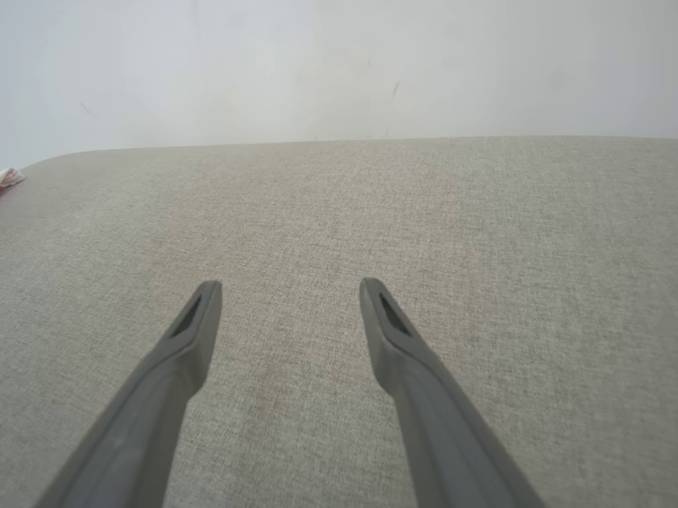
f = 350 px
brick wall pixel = not found
pale wall (x, y) = (302, 64)
distance from camera to the spot at pixel (575, 319) = 14.4 cm
the spot at pixel (271, 318) depth from viewpoint = 16.2 cm
